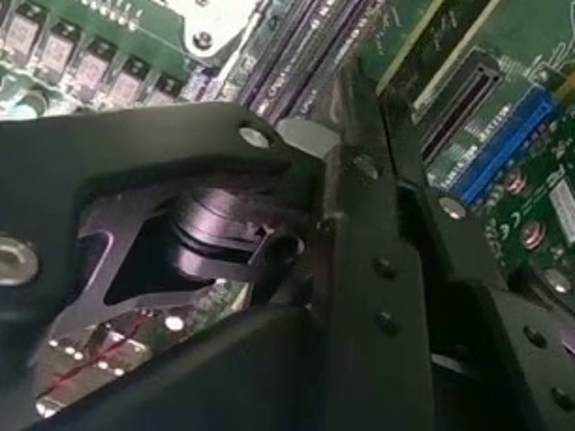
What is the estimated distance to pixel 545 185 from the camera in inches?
6.96

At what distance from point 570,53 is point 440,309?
0.365 ft

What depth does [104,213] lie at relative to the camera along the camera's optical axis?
0.309 feet

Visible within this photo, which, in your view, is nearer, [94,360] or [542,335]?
[542,335]

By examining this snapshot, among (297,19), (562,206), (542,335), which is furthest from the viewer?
(297,19)

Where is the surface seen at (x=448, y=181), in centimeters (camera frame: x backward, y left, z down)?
(-21.9, -4.8, -1.0)

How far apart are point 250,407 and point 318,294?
0.020 meters

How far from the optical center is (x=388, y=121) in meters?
0.155

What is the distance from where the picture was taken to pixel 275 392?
79mm

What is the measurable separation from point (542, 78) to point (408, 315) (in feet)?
0.424

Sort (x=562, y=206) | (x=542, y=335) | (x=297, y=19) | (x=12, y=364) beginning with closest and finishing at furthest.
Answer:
(x=12, y=364) → (x=542, y=335) → (x=562, y=206) → (x=297, y=19)

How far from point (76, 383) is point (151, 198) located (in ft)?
0.529

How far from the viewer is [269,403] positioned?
0.078 m

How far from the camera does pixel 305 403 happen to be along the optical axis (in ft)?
0.247

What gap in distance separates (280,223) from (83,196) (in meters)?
0.038

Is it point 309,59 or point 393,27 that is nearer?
point 393,27

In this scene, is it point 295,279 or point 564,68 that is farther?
point 564,68

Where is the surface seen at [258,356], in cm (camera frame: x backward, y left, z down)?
(-8.3, 0.3, 1.5)

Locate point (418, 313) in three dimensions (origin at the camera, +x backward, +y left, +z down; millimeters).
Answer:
(-92, -16, 12)

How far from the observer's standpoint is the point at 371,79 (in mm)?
171

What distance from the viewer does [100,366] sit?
0.251m

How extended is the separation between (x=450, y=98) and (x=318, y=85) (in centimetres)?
3.6

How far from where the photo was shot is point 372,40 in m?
0.185
